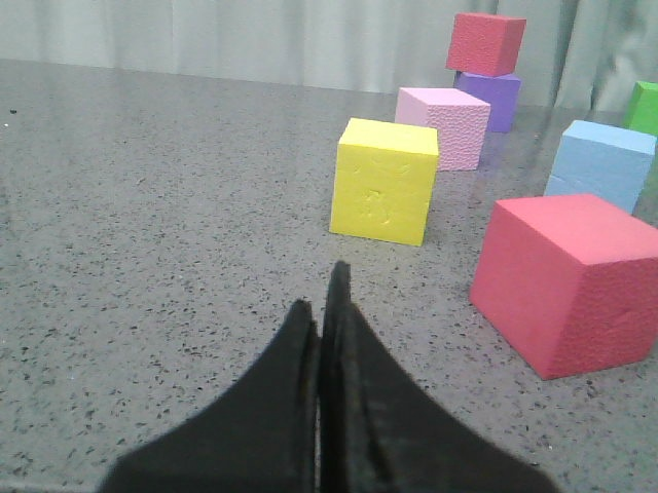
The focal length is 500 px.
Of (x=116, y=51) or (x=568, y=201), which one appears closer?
(x=568, y=201)

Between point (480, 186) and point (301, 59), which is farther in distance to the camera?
point (301, 59)

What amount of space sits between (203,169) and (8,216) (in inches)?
5.55

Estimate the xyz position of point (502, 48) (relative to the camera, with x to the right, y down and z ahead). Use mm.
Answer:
(187, -190, 552)

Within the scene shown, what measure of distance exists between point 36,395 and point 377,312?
0.494ft

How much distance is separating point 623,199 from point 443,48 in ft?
1.388

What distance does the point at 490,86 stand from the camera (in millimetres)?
566

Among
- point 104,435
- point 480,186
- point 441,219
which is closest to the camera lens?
point 104,435

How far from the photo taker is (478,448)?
0.065 m

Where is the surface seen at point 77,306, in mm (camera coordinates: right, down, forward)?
(-120, 39, 241)

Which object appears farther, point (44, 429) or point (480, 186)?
point (480, 186)

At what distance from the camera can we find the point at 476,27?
55.9cm

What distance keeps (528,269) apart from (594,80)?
635mm

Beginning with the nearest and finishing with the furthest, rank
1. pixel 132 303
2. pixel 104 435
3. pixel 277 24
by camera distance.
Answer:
pixel 104 435
pixel 132 303
pixel 277 24

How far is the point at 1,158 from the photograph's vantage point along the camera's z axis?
39.5cm

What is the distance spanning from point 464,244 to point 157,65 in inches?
22.53

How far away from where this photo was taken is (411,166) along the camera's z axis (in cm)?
30.0

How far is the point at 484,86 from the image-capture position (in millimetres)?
567

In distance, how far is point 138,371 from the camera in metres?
0.207

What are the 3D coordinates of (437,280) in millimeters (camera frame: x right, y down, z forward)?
(61, 33, 287)

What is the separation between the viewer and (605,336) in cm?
22.1

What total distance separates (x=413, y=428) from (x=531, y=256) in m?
0.173

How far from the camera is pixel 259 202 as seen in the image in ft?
1.184
